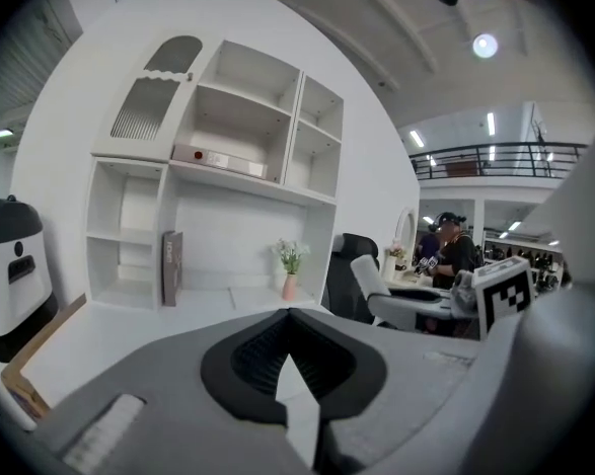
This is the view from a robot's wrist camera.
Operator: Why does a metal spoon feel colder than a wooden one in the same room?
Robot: Metal conducts heat away from your hand faster than wood does, so it feels colder.
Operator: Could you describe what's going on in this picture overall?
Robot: A gripper with dark jaws reaches toward a white desk with a tall white shelving unit, where a small vase of flowers and a couple of book-like items are placed. To the right, there is a black chair and a person in a large indoor space with a railed upper level.
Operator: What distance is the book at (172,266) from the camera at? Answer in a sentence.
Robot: From the viewpoint of this photo, the book at (172,266) is 44.8 centimeters away.
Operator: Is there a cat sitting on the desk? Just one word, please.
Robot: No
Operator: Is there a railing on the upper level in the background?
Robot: Yes, a dark railing runs along the upper level on the right.
